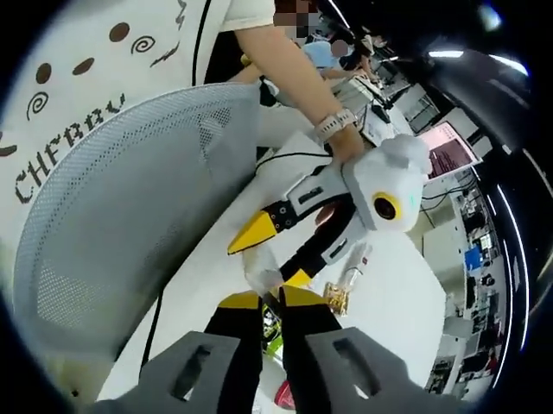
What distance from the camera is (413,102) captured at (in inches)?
131.80

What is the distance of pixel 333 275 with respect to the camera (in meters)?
0.32

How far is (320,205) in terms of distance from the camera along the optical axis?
16.9 centimetres

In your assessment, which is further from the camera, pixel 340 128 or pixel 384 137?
pixel 384 137

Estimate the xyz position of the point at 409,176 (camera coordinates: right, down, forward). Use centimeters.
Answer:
(11.0, -2.5, 11.6)

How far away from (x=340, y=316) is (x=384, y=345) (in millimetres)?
216

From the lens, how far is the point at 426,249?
198.5 cm

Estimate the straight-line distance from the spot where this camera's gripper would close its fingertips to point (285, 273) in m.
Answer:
0.05

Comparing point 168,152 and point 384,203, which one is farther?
point 168,152

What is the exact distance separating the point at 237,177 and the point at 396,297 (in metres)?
0.52

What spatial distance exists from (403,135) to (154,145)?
252 mm

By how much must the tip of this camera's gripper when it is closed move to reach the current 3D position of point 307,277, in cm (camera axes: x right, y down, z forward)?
(2.3, 1.6, 4.6)

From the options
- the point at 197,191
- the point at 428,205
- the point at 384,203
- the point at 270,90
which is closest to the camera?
the point at 384,203

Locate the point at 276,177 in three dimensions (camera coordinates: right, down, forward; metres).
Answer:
(0.007, -0.061, 0.367)

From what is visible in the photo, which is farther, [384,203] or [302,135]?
[302,135]

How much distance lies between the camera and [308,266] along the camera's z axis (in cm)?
17.2

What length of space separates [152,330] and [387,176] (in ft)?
1.04

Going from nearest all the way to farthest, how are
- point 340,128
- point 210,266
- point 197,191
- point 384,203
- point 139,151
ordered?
point 384,203, point 139,151, point 340,128, point 210,266, point 197,191

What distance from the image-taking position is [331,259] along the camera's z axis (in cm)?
17.8

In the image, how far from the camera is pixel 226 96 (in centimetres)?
19.6

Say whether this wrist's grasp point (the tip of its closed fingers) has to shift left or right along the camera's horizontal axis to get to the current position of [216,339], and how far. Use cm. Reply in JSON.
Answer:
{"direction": "left", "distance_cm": 3.3}

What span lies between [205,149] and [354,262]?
34.5 centimetres

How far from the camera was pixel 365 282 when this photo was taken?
352 mm

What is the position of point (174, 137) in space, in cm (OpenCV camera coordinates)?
(-11.9, -8.4, 18.4)

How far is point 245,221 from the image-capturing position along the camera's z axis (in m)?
0.29

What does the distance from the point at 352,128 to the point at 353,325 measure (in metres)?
0.36

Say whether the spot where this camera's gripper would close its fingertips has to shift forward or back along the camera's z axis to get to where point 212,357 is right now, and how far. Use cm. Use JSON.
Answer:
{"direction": "back", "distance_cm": 8.4}
